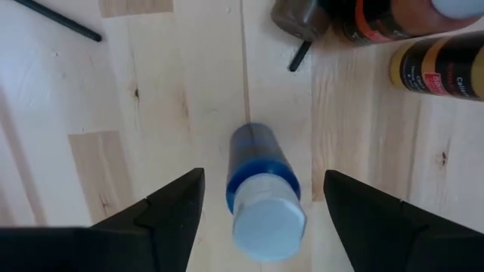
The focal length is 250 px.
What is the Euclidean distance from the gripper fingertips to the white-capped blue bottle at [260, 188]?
2 centimeters

